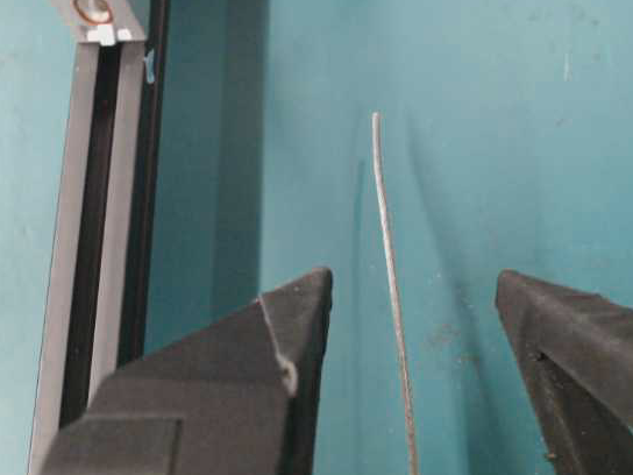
Less than 400 millimeters between the lens and point (x=123, y=25)?
Yes
Please tell me the depth of point (x=413, y=78) as seen from the camera.
Its depth is about 241 millimeters.
Does point (x=412, y=397) or point (x=21, y=117) sit farther from the camera?
Point (x=21, y=117) is more distant.
What is the depth value of point (x=21, y=270)?
Roughly 230 millimeters from the viewpoint.
Report the depth value at point (x=6, y=234).
Somewhere near 234 millimeters.
